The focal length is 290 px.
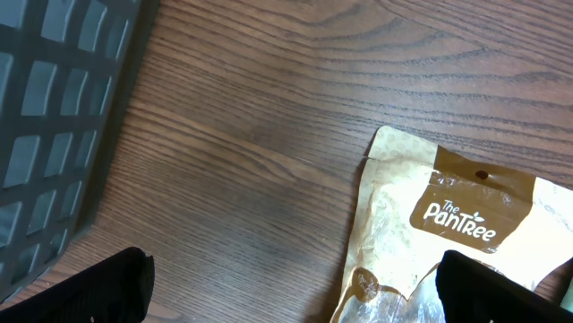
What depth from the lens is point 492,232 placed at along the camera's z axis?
0.207 metres

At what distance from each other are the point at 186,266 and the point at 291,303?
3.78 inches

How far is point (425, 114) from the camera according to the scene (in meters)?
0.217

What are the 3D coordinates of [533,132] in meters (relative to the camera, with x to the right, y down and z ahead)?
(0.180, -0.022, 0.211)

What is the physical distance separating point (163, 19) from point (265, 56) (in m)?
0.087

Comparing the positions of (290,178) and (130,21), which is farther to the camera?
(290,178)

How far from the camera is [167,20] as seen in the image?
22.8 centimetres

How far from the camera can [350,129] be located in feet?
0.735

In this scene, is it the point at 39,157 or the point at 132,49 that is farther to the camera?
the point at 132,49

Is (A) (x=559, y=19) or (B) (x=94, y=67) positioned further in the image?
(A) (x=559, y=19)

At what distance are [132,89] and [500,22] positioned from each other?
28.4cm

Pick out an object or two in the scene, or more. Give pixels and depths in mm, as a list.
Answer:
- grey basket (54, 117): 152 mm

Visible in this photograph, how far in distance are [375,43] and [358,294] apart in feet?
0.604

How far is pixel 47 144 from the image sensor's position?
15.4 centimetres

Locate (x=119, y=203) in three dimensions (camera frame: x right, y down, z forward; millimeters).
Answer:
(-147, 35, 251)

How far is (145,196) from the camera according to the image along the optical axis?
24.8cm

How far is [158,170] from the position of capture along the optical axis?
0.799 feet

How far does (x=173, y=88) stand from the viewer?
234 mm
